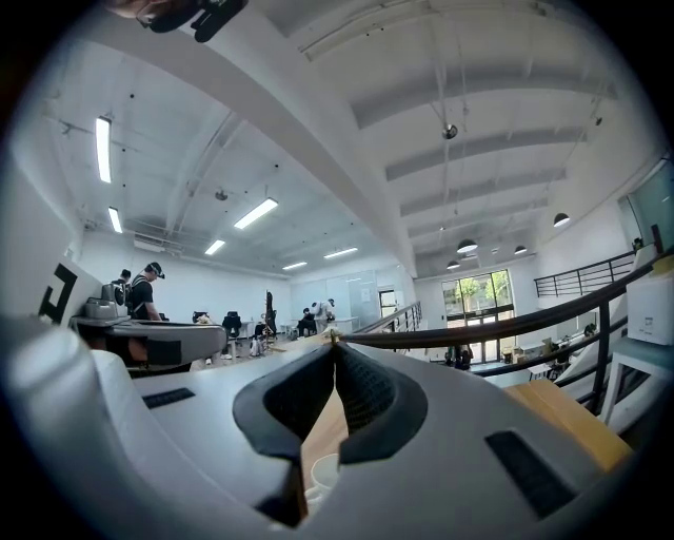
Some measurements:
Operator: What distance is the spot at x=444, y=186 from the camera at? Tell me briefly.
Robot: The spot at x=444, y=186 sits about 3.27 m away.
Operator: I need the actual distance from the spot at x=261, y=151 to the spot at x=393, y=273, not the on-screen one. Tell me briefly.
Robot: They're about 5.47 m apart.
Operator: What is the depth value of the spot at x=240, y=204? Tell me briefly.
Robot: Approximately 3.49 m.
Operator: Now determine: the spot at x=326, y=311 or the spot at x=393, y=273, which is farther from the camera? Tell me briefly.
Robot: The spot at x=393, y=273.
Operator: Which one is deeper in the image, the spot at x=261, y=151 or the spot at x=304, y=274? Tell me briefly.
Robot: The spot at x=304, y=274 is deeper.
